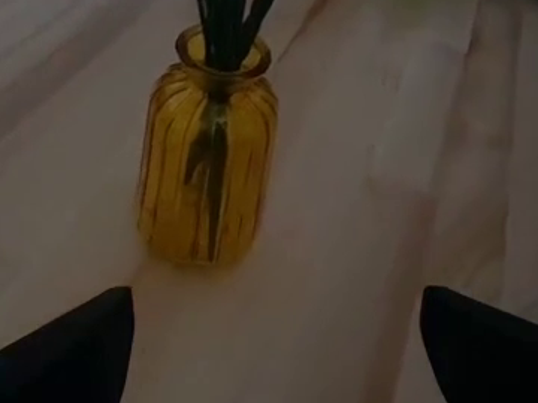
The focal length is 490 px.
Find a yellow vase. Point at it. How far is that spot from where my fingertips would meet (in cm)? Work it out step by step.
Where the fingertips would meet: at (281, 311), depth ≈ 11.0 cm
Yellow vase: at (211, 112), depth ≈ 19.7 cm
Forward = object depth − fingertip depth = 19.7 − 11.0 = 8.7 cm
Right of the fingertips ≈ -2.0 cm
Down from the fingertips ≈ -6.5 cm
Straight-line distance = √(forward² + right² + down²) = √(8.7² + (-2.0)² + (-6.5)²) = 11.0 cm
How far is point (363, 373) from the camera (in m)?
0.235
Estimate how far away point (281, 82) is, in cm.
35.9
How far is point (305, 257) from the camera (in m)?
0.270
